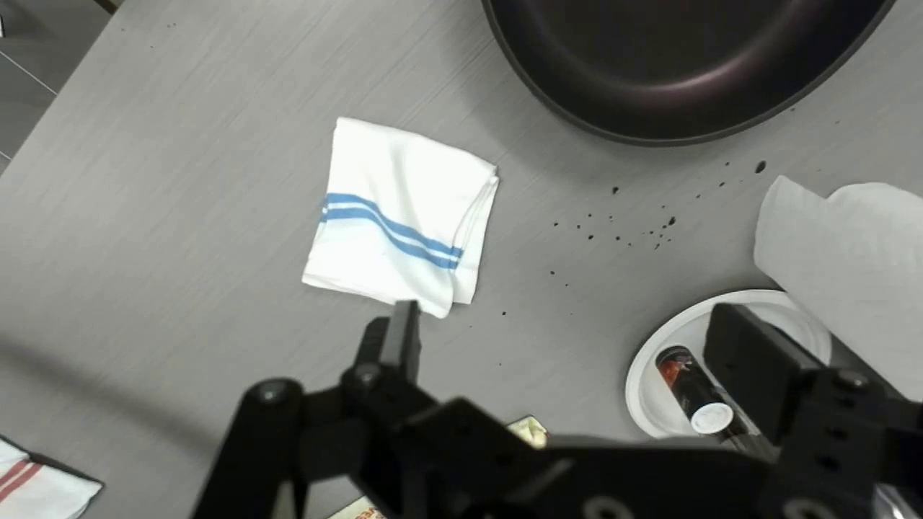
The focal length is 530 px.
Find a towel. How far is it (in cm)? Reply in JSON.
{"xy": [393, 230], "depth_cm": 46.2}
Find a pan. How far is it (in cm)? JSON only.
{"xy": [671, 79], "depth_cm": 43.3}
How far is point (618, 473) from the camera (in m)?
0.09
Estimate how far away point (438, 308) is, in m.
0.49
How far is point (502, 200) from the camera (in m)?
0.49
